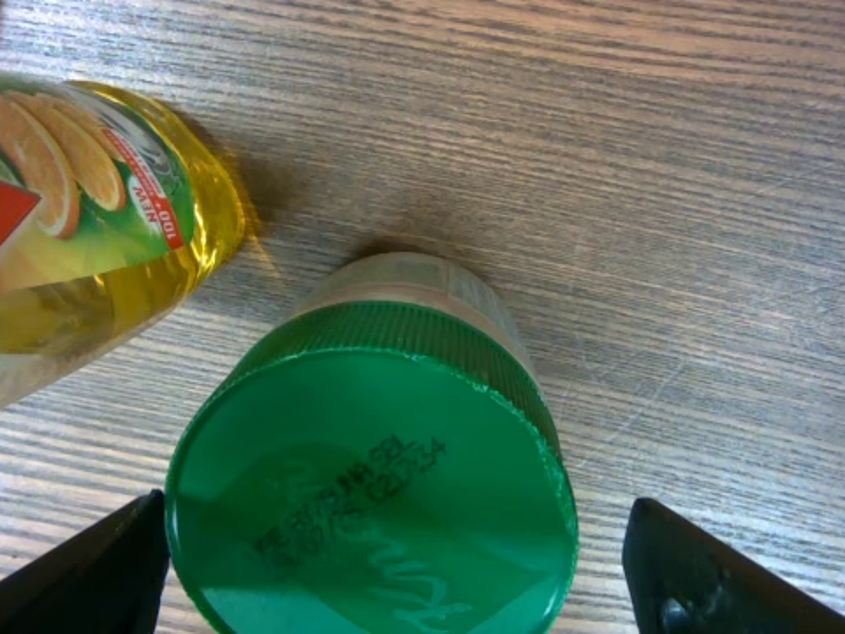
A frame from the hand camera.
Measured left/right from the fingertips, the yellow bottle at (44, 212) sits 54 mm to the left.
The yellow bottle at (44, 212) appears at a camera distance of 88 mm.
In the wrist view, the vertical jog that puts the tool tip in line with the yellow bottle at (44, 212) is 49 mm up.
